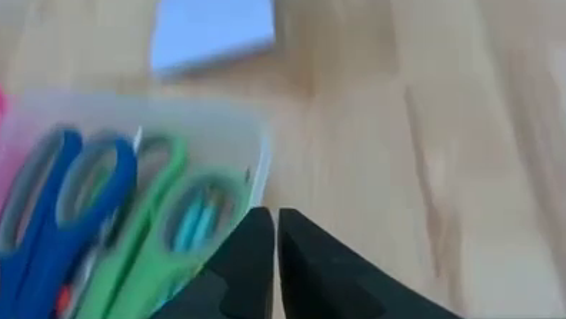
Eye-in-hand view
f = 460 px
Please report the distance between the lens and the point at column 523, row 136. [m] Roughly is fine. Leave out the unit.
0.23
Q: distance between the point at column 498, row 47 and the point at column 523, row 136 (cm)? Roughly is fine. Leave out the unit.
5
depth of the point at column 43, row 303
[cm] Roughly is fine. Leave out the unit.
17
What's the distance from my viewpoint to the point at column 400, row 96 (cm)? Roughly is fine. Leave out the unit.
24
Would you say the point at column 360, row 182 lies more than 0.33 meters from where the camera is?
no
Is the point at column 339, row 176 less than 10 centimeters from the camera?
no
